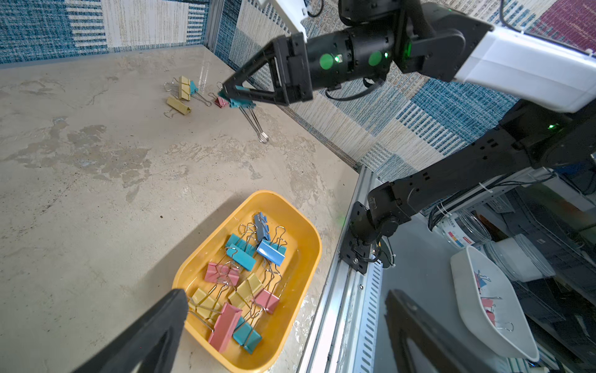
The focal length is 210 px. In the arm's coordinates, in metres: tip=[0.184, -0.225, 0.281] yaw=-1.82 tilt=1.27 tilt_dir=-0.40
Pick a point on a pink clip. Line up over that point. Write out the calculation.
Pink clip: pixel (226, 323)
Going straight down, the gripper lands at: (210, 355)
Gap right in the picture ≈ 0.018 m
Gap up in the picture ≈ 0.036 m
Picture right, in the arm's axes = (cos(yaw), sin(yaw)) = (cos(-1.82), sin(-1.82)) = (-0.247, -0.969)
Picture up, in the arm's axes = (-sin(yaw), cos(yaw)) = (0.969, -0.247)
Move = gap right × picture right + gap up × picture up = 0.018 × (-0.247, -0.969) + 0.036 × (0.969, -0.247) = (0.030, -0.026) m
Target = tip + move = (0.184, -0.225) + (0.030, -0.026) = (0.214, -0.251) m
Length of the move = √(0.030² + (-0.026)²) = 0.040 m
Lined up before the move (within 0.02 m)? 0.040 ≥ 0.02, so no
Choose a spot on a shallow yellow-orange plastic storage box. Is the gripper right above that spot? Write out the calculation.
Shallow yellow-orange plastic storage box: pixel (305, 247)
Going straight down, the gripper lands at: (210, 355)
Gap right in the picture ≈ 0.151 m
Gap up in the picture ≈ 0.170 m
Picture right, in the arm's axes = (cos(yaw), sin(yaw)) = (cos(-1.82), sin(-1.82)) = (-0.247, -0.969)
Picture up, in the arm's axes = (-sin(yaw), cos(yaw)) = (0.969, -0.247)
Move = gap right × picture right + gap up × picture up = 0.151 × (-0.247, -0.969) + 0.170 × (0.969, -0.247) = (0.127, -0.188) m
Target = tip + move = (0.184, -0.225) + (0.127, -0.188) = (0.311, -0.413) m
Length of the move = √(0.127² + (-0.188)²) = 0.227 m
Lined up (within 0.02 m)? 0.227 ≥ 0.02, so no
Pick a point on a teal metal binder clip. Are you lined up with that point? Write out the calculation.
Teal metal binder clip: pixel (234, 253)
Going straight down, the gripper lands at: (210, 355)
Gap right in the picture ≈ 0.011 m
Gap up in the picture ≈ 0.127 m
Picture right, in the arm's axes = (cos(yaw), sin(yaw)) = (cos(-1.82), sin(-1.82)) = (-0.247, -0.969)
Picture up, in the arm's axes = (-sin(yaw), cos(yaw)) = (0.969, -0.247)
Move = gap right × picture right + gap up × picture up = 0.011 × (-0.247, -0.969) + 0.127 × (0.969, -0.247) = (0.120, -0.042) m
Target = tip + move = (0.184, -0.225) + (0.120, -0.042) = (0.304, -0.267) m
Length of the move = √(0.120² + (-0.042)²) = 0.127 m
Lined up (within 0.02 m)? 0.127 ≥ 0.02, so no
